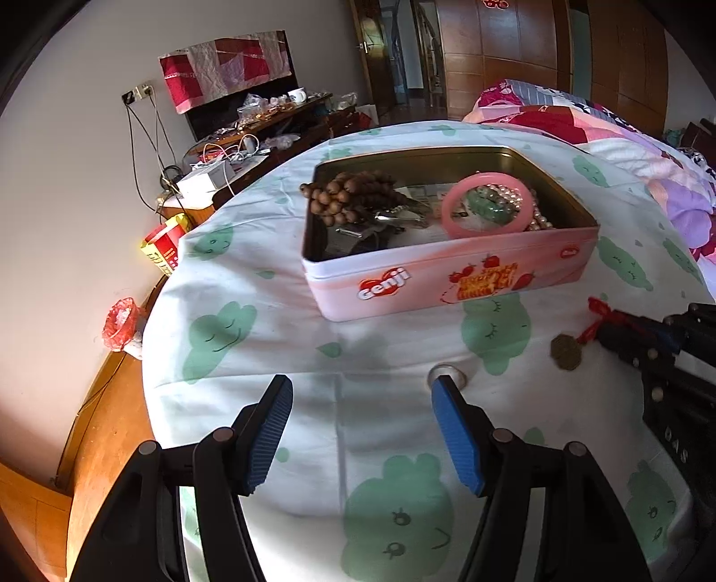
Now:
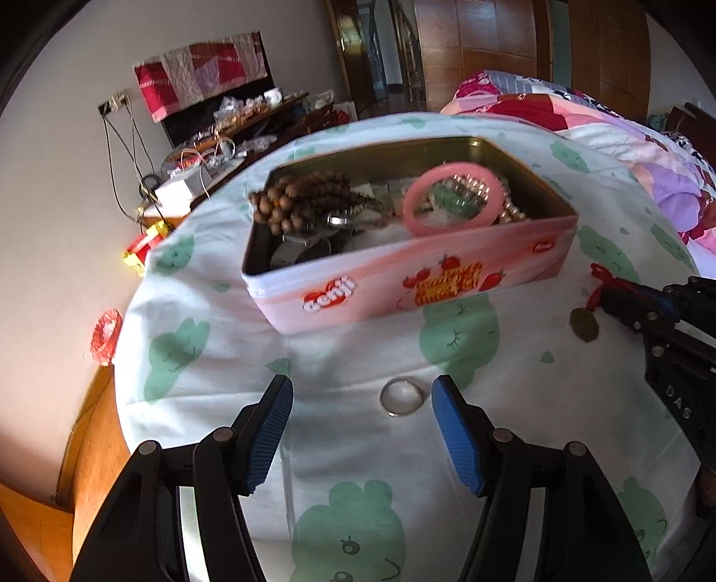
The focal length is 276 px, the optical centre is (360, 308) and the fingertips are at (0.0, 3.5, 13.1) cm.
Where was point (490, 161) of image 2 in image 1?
[519, 172]
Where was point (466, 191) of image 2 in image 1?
[500, 199]
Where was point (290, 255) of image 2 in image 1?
[346, 246]
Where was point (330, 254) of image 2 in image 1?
[382, 248]
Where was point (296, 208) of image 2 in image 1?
[351, 203]
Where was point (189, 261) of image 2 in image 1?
[229, 248]
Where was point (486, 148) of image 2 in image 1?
[516, 160]
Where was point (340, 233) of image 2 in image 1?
[386, 229]
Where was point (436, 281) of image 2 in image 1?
[477, 278]
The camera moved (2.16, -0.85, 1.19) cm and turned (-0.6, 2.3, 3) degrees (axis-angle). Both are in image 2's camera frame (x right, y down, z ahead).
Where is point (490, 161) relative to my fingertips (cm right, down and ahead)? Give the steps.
Same point in image 1: (519, 172)
Lens distortion: too large to triangulate
Depth by eye ≈ 20.7 cm
Right of the camera ≈ 11.9 cm
Down from the camera ≈ -13.5 cm
Offset = (right, down, depth) - fingertips = (11.9, -13.5, 20.7) - (0.0, 3.5, 13.1) = (11.9, -17.0, 7.6) cm
If I closed now, would that point be between the fingertips? no
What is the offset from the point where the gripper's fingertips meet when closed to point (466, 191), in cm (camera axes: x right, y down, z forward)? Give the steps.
Same point in image 1: (500, 199)
Lens distortion: too large to triangulate
Depth by eye ≈ 17.9 cm
Right of the camera ≈ 7.8 cm
Down from the camera ≈ -8.6 cm
Offset = (right, down, depth) - fingertips = (7.8, -8.6, 17.9) - (0.0, 3.5, 13.1) = (7.8, -12.1, 4.8) cm
If I closed now, would that point be between the fingertips? no
